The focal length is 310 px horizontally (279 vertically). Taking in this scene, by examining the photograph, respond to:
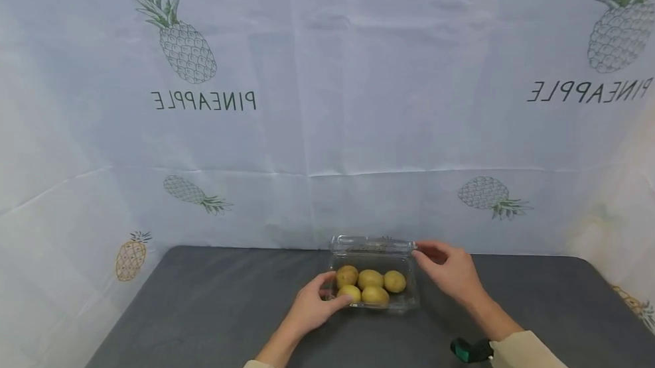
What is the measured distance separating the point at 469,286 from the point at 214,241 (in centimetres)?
57.9

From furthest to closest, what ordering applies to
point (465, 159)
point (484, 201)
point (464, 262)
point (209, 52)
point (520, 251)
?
point (520, 251) → point (484, 201) → point (465, 159) → point (464, 262) → point (209, 52)

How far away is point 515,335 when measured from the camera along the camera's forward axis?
0.420m

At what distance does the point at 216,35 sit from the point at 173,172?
0.324 meters

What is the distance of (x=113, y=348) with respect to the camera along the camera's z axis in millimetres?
567

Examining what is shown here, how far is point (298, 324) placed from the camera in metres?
0.498

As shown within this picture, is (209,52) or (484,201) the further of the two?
(484,201)

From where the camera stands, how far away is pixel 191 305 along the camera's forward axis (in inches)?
24.92

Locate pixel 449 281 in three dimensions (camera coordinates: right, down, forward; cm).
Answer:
(19.4, 17.4, 50.3)

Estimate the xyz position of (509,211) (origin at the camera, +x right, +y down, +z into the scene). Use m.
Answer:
(0.375, 0.064, 0.654)

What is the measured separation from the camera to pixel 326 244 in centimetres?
71.9

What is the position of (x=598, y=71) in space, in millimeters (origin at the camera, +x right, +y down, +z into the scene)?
(397, -184, 465)

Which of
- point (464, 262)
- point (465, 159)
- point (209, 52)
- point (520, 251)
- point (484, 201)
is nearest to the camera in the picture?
point (209, 52)

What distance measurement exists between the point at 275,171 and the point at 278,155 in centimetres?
4.5

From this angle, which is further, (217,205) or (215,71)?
(217,205)

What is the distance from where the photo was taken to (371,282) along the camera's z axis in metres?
0.641

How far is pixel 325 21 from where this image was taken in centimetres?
41.8

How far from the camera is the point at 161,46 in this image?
455mm

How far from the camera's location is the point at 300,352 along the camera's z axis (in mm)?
537

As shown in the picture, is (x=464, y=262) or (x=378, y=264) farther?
(x=378, y=264)

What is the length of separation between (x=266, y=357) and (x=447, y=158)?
481mm

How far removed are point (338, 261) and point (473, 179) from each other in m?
0.329

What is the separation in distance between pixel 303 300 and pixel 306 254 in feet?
0.788
